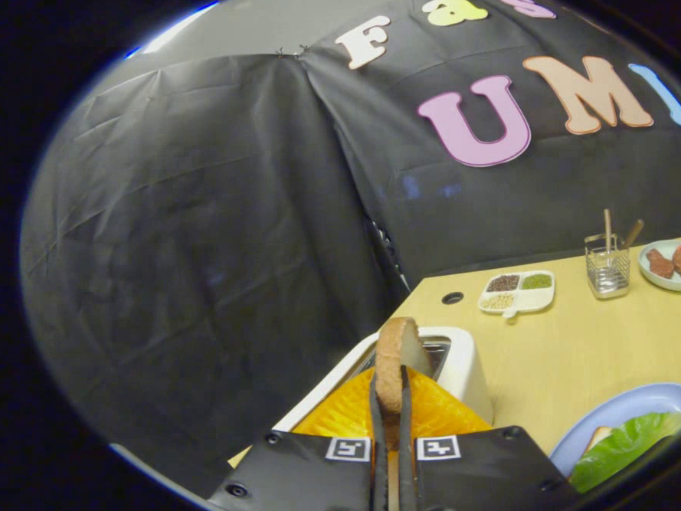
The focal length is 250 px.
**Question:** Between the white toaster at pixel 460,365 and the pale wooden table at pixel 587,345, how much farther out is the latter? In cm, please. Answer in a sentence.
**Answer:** The gap is 5.3 cm.

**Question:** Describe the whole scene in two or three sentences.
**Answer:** A gripper with orange fingers holds a slice of bread over a white toaster at the edge of a light wooden table. Also on the table are a divided dish, a wire basket holding utensils, and plates of food. Behind it hang black sheets decorated with large colourful letters.

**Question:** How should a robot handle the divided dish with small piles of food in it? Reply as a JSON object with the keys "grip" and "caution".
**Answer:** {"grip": "hold it gently by the rim or the small handle", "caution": "keep it level so the contents do not spill or mix"}

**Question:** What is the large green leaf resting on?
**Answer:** A light blue plate

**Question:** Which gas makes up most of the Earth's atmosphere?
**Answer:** Nitrogen

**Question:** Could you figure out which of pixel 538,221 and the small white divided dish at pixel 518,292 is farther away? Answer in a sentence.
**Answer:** That would be pixel 538,221.

